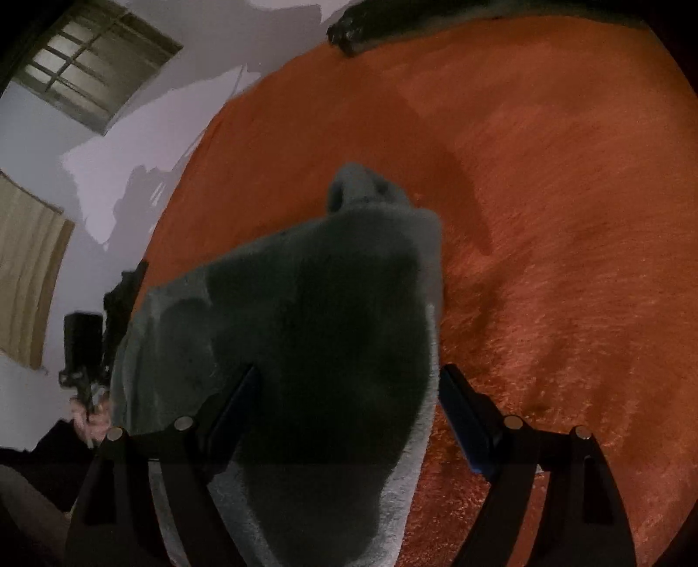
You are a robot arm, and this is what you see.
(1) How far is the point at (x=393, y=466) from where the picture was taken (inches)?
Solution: 3.6
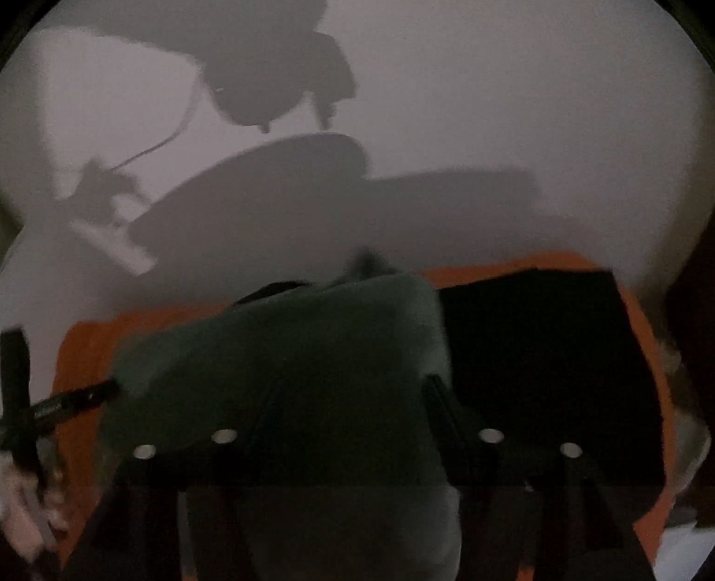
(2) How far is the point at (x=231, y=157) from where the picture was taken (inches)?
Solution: 11.8
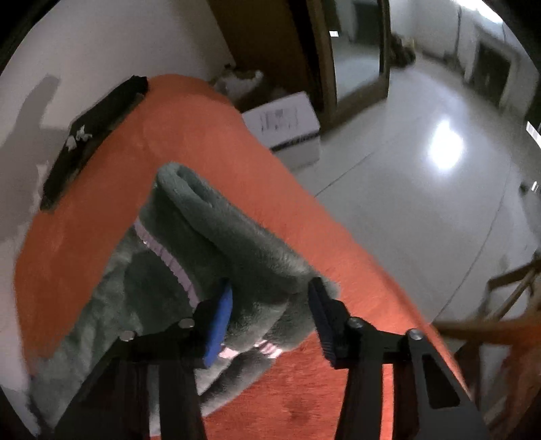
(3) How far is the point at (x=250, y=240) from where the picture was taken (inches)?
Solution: 4.9
